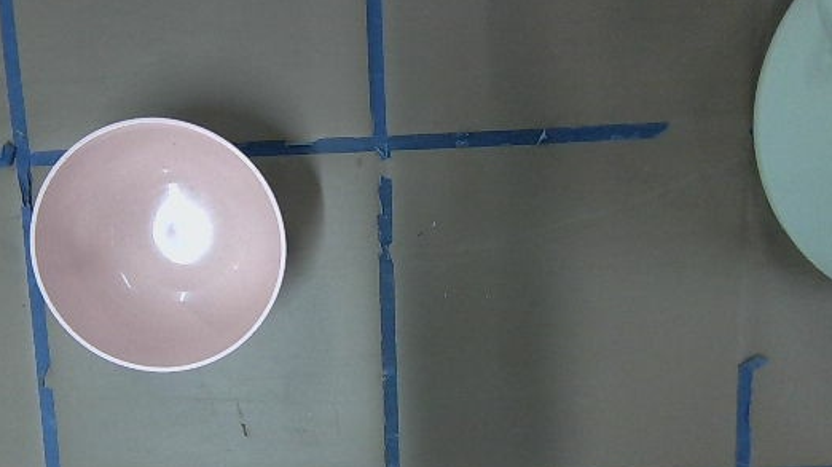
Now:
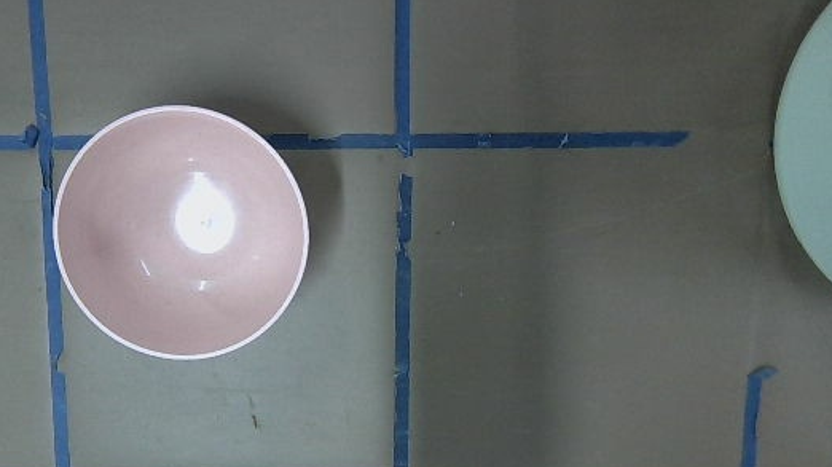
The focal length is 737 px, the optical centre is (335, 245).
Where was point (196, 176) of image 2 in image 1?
[173, 187]
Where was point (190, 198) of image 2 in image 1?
[167, 209]
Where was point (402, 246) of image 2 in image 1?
[384, 249]
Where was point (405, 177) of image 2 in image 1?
[385, 180]
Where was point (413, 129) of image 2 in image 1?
[390, 132]
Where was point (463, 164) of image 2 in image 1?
[441, 165]
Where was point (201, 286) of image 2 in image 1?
[182, 296]
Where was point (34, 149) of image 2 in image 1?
[12, 166]
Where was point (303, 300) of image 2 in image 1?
[287, 307]
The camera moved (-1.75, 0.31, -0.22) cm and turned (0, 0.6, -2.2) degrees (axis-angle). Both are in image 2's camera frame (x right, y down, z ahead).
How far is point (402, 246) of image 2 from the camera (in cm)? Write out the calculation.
Same point in image 1: (384, 249)
Lens distortion: small
Without the rotation = (384, 249) rotated by (0, -0.6, 2.2) degrees = (376, 251)
Disparity in x = 376 - 402 = -26 px
Pixels from centre = 376 - 335 = 41 px
Depth = (focal length · move right - pixels from centre · move ahead) / disparity = (737 · (-1.75) - 41 · (-0.22)) / (-26) = (-1289.75 - (-9.02)) / (-26) = -1280.73 / (-26) = 49.3 cm
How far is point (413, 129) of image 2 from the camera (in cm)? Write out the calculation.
Same point in image 1: (390, 132)
Lens distortion: small
Without the rotation = (390, 132) rotated by (0, -0.6, 2.2) degrees = (387, 134)
Disparity in x = 387 - 413 = -26 px
Pixels from centre = 387 - 335 = 52 px
Depth = (focal length · move right - pixels from centre · move ahead) / disparity = (737 · (-1.75) - 52 · (-0.22)) / (-26) = (-1289.75 - (-11.44)) / (-26) = -1278.31 / (-26) = 49.2 cm
